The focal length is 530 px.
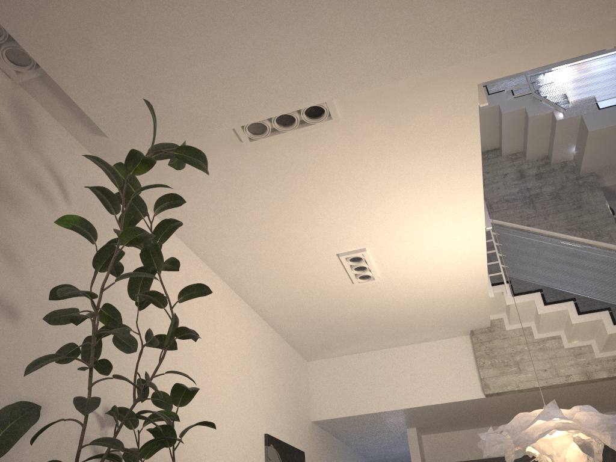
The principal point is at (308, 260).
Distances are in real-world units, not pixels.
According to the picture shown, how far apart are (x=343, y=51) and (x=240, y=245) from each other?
2.23 metres

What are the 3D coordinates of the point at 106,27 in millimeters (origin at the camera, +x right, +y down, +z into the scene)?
(-980, -1132, 2595)

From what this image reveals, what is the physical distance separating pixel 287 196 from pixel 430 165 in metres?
1.08

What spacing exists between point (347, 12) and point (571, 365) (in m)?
5.24

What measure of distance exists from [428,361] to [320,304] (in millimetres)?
2008

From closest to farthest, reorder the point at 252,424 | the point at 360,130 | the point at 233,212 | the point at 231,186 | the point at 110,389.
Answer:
1. the point at 110,389
2. the point at 360,130
3. the point at 231,186
4. the point at 233,212
5. the point at 252,424

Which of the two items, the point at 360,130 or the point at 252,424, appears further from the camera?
the point at 252,424

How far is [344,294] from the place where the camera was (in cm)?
565

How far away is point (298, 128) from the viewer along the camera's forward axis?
3.41 m

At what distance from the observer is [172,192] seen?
3949 millimetres

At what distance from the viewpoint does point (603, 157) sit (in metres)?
6.99

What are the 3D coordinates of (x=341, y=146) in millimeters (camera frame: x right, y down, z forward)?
(232, -776, 3630)

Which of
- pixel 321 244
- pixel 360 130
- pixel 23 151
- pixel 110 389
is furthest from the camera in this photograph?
pixel 321 244

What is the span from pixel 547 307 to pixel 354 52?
4.13 m

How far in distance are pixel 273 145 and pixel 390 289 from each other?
2.55 metres

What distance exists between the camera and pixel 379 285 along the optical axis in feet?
18.1

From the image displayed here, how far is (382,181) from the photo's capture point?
399 centimetres

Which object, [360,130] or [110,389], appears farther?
[360,130]

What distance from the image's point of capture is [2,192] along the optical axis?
273 cm

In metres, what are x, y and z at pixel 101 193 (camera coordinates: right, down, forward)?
(-0.84, -0.27, 2.16)

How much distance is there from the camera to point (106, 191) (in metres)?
2.15

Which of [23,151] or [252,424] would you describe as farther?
[252,424]

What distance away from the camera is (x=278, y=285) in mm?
5369
